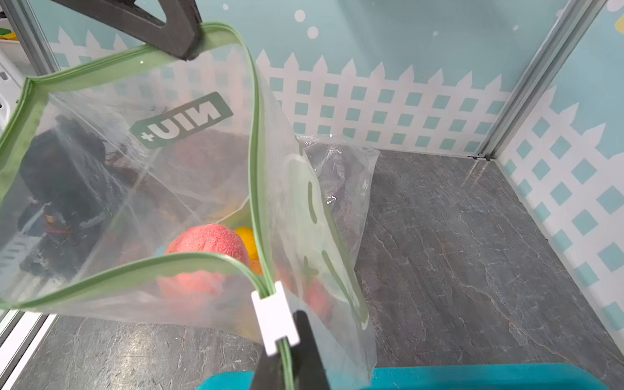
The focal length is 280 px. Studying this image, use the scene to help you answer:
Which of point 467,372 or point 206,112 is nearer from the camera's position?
point 206,112

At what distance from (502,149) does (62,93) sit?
780 mm

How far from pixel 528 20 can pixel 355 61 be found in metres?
0.302

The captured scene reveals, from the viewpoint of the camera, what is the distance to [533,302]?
1.429ft

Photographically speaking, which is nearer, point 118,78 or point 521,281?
point 118,78

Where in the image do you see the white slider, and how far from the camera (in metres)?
(275,320), 0.081 metres

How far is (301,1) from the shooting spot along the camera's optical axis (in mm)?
490

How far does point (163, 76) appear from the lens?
0.144 metres

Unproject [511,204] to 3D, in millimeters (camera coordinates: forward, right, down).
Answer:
(564, 368, 14)

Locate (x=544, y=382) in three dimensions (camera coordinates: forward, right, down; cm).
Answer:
(26.7, 19.5, 14.7)

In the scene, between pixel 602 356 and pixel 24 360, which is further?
pixel 602 356

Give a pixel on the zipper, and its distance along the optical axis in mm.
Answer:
(99, 64), 137 mm

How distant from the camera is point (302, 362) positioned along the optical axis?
0.077 metres

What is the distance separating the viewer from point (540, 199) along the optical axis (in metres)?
0.580

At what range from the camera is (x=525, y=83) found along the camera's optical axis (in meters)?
0.588

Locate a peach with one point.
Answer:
(204,244)

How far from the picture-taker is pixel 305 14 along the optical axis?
0.506 metres

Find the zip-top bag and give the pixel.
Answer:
(135,179)

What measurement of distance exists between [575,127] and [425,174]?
244 millimetres

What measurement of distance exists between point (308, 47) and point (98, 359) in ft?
1.826

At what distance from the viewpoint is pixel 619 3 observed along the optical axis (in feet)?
1.517
